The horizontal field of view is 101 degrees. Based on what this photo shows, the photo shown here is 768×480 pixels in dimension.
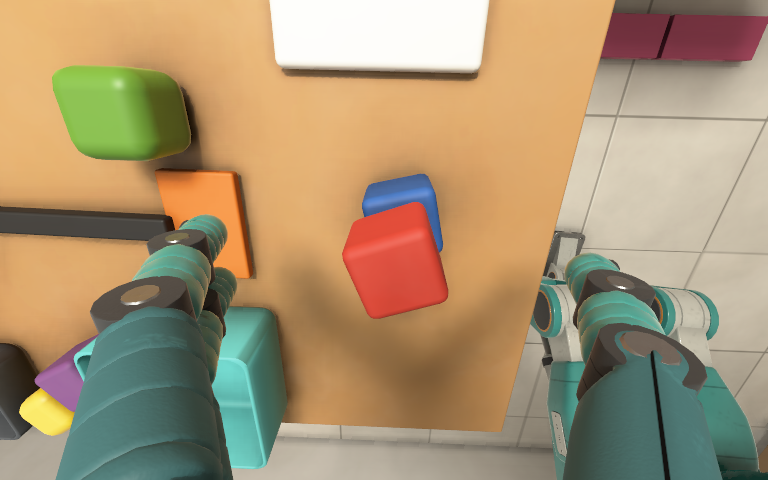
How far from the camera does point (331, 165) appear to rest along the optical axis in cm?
19.8

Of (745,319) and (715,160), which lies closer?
(715,160)

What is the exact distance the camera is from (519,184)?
19.9cm

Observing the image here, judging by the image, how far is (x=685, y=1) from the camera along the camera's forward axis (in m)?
0.761

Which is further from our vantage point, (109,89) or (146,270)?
(109,89)

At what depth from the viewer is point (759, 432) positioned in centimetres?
135.7

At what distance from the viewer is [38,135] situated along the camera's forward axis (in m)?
0.196

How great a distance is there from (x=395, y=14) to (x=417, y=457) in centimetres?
163.2

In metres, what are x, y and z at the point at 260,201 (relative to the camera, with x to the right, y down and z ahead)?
(-0.081, -0.025, 0.209)

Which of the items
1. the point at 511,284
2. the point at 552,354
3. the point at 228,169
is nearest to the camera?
the point at 228,169

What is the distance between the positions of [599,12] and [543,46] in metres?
0.029

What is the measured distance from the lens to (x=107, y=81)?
0.469 ft

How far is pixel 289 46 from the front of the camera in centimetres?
16.5

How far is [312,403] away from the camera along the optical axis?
28.6 centimetres

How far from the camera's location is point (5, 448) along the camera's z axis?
1.381m

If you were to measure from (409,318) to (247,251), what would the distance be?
127 mm

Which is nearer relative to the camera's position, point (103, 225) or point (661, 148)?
point (103, 225)

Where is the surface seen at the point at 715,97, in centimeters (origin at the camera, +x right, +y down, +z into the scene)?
(87.9, -37.8, 84.3)

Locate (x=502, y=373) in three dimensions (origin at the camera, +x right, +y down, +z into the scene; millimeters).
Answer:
(99, 111, 265)

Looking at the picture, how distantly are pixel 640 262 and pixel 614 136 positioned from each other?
1.455 feet

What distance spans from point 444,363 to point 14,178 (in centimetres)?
32.8

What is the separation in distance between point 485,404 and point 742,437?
569 millimetres

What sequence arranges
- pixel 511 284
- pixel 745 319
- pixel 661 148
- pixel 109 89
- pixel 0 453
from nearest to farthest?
pixel 109 89 → pixel 511 284 → pixel 661 148 → pixel 745 319 → pixel 0 453
